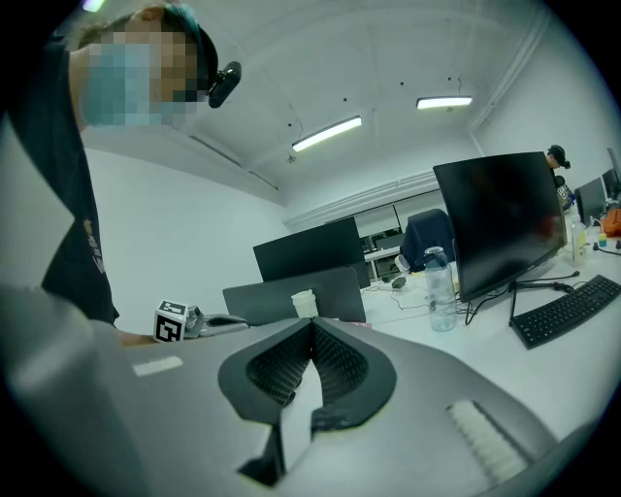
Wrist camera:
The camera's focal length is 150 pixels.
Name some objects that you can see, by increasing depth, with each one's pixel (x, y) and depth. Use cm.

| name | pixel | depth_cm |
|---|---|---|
| clear plastic bottle | [441, 300] | 32.9 |
| white paper cup | [304, 302] | 52.0 |
| black computer monitor | [332, 245] | 72.6 |
| dark blue office chair | [424, 230] | 99.0 |
| ceiling light | [356, 121] | 175.5 |

